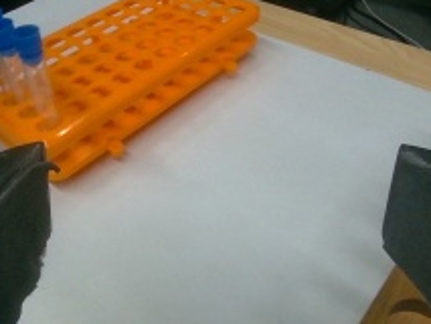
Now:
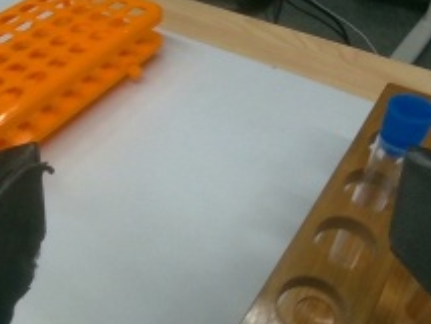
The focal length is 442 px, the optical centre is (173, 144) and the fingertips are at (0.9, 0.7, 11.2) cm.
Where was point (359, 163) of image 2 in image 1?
out of view
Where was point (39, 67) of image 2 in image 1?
[144, 57]
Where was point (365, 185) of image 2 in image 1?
out of view
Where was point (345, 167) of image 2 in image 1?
out of view
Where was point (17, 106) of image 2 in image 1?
[126, 90]
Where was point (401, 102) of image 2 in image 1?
out of view
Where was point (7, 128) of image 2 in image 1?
[117, 110]
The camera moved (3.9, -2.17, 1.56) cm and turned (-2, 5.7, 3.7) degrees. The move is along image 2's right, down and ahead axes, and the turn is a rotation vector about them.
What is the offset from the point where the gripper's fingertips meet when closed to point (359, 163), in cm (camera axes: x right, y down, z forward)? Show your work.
Same point in image 1: out of view, so can't triangulate
Estimated depth ≈ 19.1 cm
Right of the camera = (x − centre x) × depth / focal length = (359 − 173) × 19.1 / 442 = 8.0 cm
Down from the camera = (y − centre y) × depth / focal length = (163 − 144) × 19.1 / 442 = 0.8 cm
Offset = (right, down, depth) − fingertips = (8.0, 0.8, 19.1) − (0.9, 0.7, 11.2) = (7.1, 0.1, 7.9) cm
Between the fingers? no
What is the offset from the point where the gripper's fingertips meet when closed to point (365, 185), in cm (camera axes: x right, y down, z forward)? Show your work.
Same point in image 1: out of view, so can't triangulate
Estimated depth ≈ 18.0 cm
Right of the camera = (x − centre x) × depth / focal length = (365 − 173) × 18.0 / 442 = 7.8 cm
Down from the camera = (y − centre y) × depth / focal length = (185 − 144) × 18.0 / 442 = 1.7 cm
Offset = (right, down, depth) − fingertips = (7.8, 1.7, 18.0) − (0.9, 0.7, 11.2) = (6.9, 1.0, 6.8) cm
Between the fingers? no
